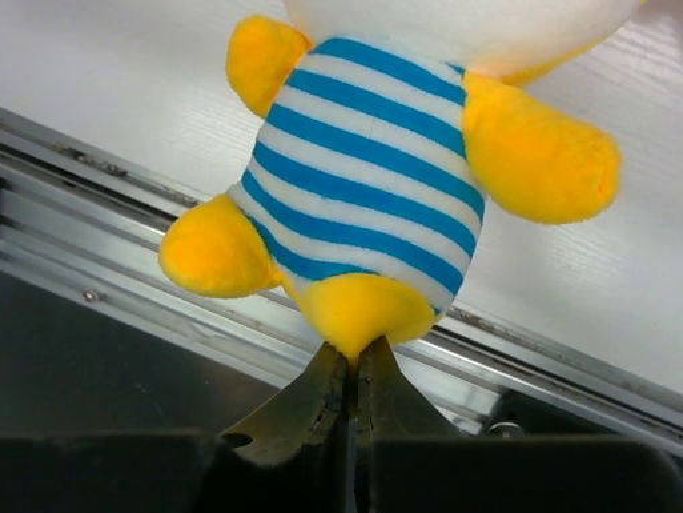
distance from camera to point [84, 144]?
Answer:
About 37.9 centimeters
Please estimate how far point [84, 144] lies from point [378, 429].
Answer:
About 36.9 centimeters
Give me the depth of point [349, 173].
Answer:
About 13.7 centimeters
